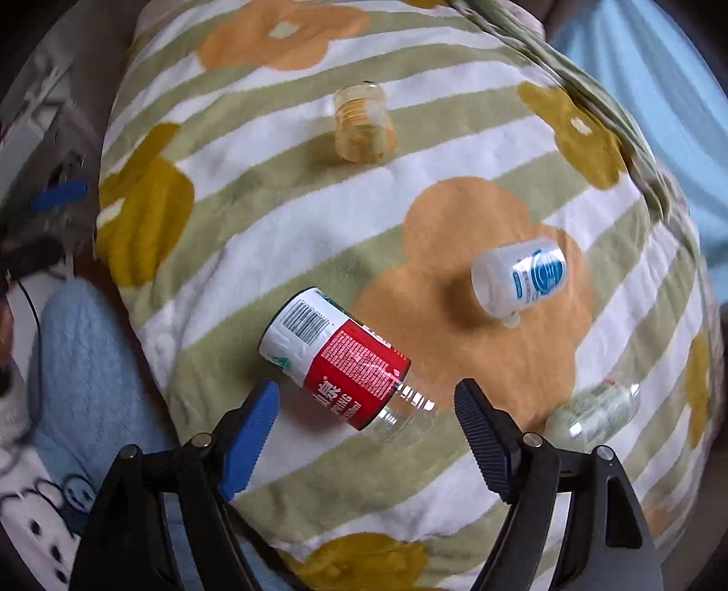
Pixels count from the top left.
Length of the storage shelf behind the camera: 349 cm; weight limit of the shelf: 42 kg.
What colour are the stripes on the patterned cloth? The stripes are green and white.
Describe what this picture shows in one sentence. A two-fingered gripper is held over a striped, flower-patterned cloth with several small plastic bottles or containers lying on it, and someone in jeans is partly visible at the left.
Quick one: the point at 428,462 nearer the lens than the point at 416,137? Yes.
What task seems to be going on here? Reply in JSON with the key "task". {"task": "picking up plastic bottles or containers from a cloth with a gripper"}
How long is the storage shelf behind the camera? The storage shelf is 349 cm long.
